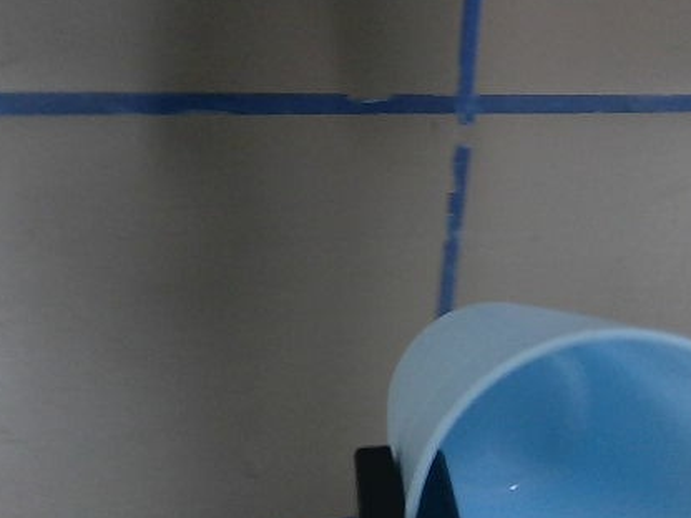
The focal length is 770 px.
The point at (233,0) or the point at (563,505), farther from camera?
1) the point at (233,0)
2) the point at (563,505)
1

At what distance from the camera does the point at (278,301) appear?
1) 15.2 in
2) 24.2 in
1

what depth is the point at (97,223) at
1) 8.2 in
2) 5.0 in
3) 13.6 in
3

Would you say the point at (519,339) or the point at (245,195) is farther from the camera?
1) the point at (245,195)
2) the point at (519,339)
1

